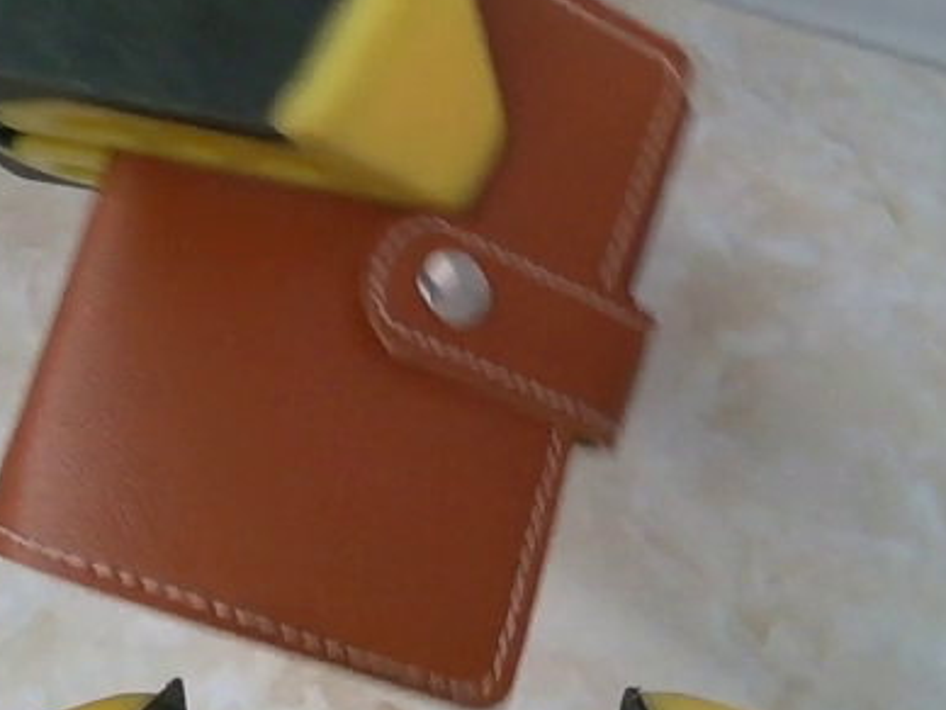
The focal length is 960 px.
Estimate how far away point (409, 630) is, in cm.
12.3
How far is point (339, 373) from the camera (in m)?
0.126
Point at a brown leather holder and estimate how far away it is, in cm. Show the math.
Position in the image: (263, 448)
Opposite edges: (103, 196), (632, 384)
Size in the image = sqrt((632 - 103)**2 + (384 - 196)**2) = 561 px
Actual size ~ 7.7 cm
Depth = focal length * actual size / size in the image = 960 * 7.7 / 561 = 13.2 cm
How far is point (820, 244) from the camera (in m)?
0.404
